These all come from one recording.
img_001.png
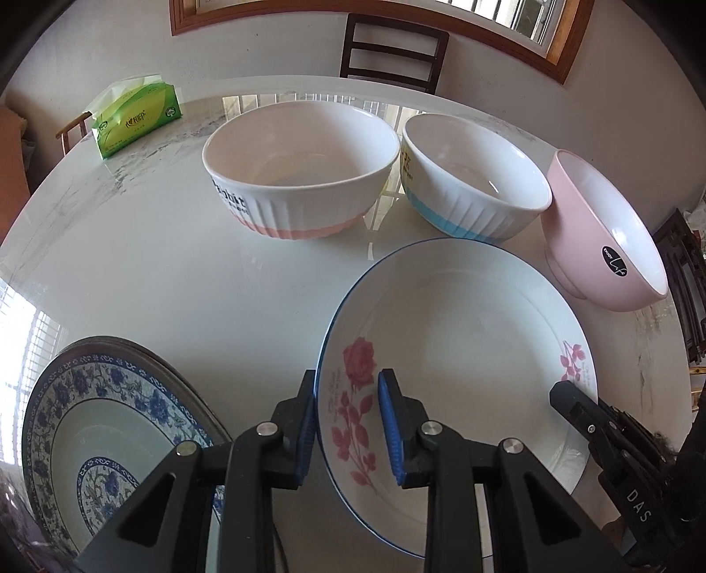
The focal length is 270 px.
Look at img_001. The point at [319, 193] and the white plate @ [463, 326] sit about 11 centimeters from each other.
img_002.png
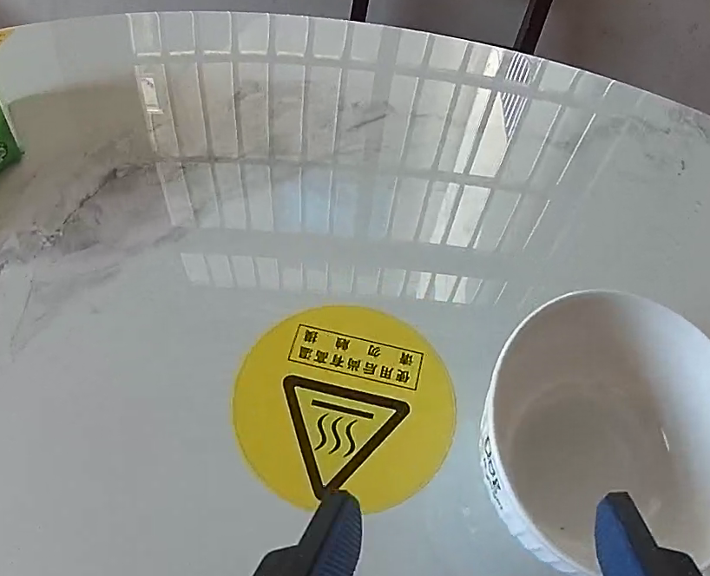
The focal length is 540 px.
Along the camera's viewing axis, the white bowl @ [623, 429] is 21 centimeters out.
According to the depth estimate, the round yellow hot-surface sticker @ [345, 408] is 22 centimeters from the camera.
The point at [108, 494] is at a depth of 19 centimeters.
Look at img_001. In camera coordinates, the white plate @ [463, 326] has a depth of 15 centimeters.
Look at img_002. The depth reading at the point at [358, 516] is 11 centimeters.
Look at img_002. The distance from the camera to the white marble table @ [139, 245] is 26 centimeters.
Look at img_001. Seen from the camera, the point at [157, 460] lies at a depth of 9 centimeters.
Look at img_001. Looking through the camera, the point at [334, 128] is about 16 centimeters away.
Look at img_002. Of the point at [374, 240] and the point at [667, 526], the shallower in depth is the point at [667, 526].
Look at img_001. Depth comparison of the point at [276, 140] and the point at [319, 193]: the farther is the point at [276, 140].
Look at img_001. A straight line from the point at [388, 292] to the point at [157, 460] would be 15 centimeters long.
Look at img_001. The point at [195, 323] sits 13 centimeters from the camera.
